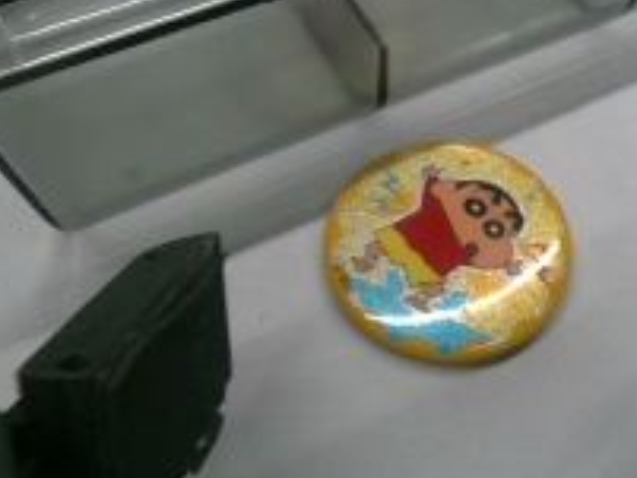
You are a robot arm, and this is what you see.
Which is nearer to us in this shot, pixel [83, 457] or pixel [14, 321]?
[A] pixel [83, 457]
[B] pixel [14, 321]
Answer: [A] pixel [83, 457]
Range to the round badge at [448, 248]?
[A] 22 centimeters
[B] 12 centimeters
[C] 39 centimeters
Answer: [B] 12 centimeters
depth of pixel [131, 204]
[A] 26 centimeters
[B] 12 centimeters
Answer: [B] 12 centimeters
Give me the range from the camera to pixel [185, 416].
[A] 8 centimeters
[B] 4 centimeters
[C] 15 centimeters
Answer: [A] 8 centimeters
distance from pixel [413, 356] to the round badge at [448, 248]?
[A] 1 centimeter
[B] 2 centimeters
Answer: [B] 2 centimeters
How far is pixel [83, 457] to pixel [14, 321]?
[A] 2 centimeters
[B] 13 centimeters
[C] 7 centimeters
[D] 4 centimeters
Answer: [C] 7 centimeters
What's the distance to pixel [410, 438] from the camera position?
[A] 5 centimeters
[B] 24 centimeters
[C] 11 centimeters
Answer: [C] 11 centimeters
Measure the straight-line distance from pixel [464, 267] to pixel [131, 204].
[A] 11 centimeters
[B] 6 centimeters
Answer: [B] 6 centimeters
